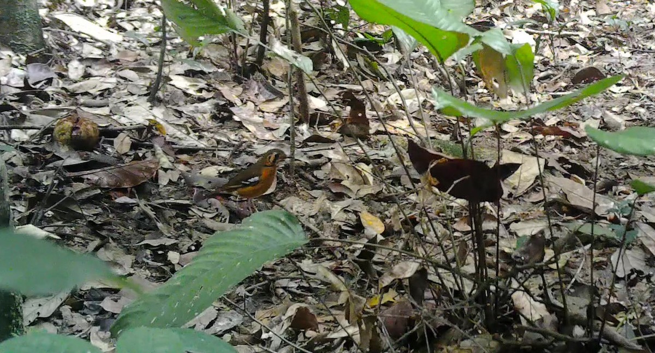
From the image, the width of the bird at column 255, row 177 is estimated at 7 cm.
Out of the bird at column 255, row 177 and the large green leaf at column 215, row 271, closest to the camera is the large green leaf.
Along the camera's viewing axis, the thin twig at column 159, row 64 is 256 cm out.
The longest side of the decaying leaf at column 121, row 174 is approximately 22 cm.
